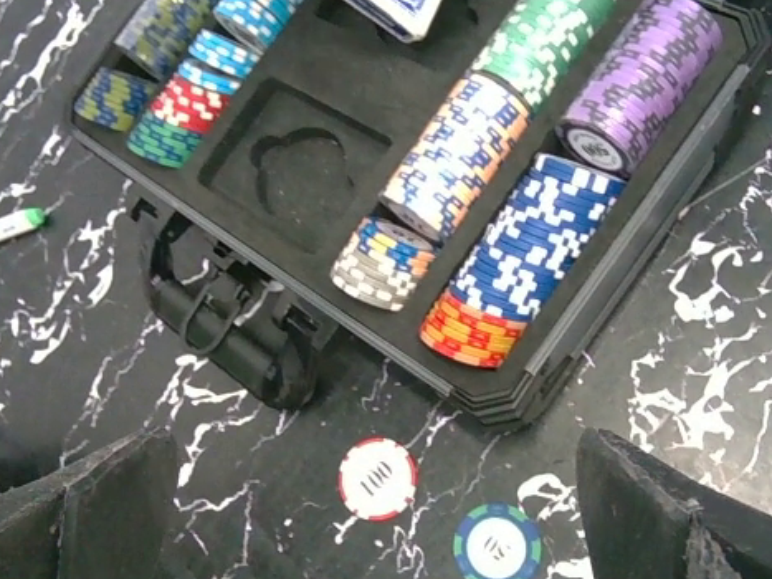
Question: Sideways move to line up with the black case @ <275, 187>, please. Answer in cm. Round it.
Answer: Left by 6 cm.

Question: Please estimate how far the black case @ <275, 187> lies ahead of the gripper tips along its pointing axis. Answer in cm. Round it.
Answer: 23 cm.

